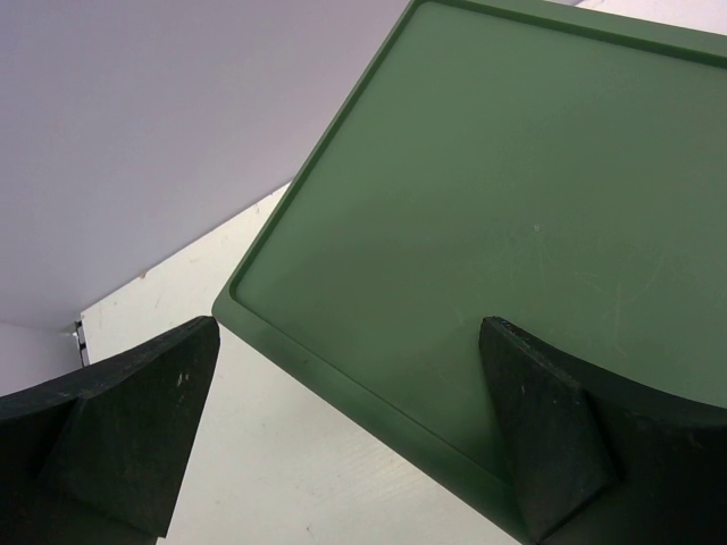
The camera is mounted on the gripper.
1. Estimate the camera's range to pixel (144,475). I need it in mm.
103 millimeters.
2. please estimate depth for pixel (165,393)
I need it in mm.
113 millimeters.
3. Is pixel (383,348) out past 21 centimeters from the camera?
No.
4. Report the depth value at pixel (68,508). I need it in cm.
8 centimeters.
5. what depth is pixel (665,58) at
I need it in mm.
163 millimeters.
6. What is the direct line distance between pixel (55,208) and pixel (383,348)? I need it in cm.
34 centimeters.
